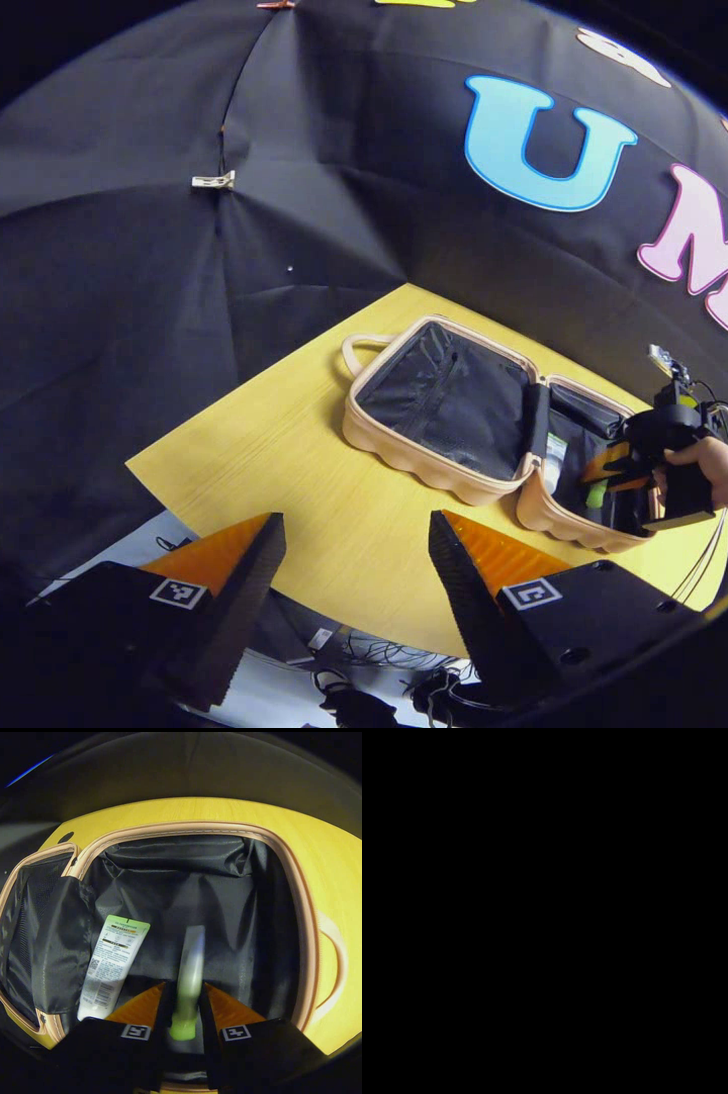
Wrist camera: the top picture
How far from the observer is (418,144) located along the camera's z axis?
509 millimetres

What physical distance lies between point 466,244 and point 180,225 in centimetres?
59.0

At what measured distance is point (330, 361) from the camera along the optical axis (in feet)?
1.68

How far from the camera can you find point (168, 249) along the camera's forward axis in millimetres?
480

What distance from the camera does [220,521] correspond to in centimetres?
27.3

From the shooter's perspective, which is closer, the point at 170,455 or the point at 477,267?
the point at 170,455

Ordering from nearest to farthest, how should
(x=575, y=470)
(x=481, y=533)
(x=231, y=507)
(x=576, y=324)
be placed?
(x=481, y=533)
(x=231, y=507)
(x=575, y=470)
(x=576, y=324)

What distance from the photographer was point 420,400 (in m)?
0.41

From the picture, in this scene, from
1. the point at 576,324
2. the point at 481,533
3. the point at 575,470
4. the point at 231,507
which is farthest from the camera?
the point at 576,324

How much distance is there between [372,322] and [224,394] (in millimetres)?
400

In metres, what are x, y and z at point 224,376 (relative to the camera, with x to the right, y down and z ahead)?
(-0.323, 0.032, 0.697)

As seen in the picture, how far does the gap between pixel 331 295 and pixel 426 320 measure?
36.6 centimetres

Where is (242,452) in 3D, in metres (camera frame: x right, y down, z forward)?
(-0.142, 0.117, 0.346)

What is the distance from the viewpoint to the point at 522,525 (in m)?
0.33

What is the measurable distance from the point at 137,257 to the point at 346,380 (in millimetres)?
443

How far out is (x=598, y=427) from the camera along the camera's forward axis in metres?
0.48

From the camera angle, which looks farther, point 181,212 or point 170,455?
point 181,212

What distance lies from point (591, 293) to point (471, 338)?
31.4cm

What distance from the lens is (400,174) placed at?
1.933ft

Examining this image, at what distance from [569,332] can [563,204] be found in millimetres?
344

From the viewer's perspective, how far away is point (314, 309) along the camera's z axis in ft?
2.74

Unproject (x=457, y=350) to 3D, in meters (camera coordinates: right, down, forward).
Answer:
(0.155, -0.026, 0.518)

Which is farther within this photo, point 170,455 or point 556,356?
point 556,356
